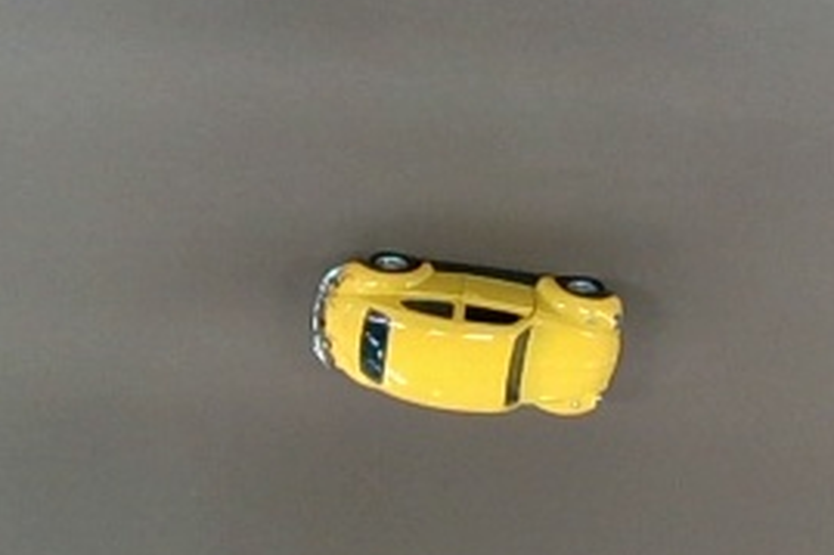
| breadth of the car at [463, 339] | 4.9 cm |
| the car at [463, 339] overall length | 10.7 cm |
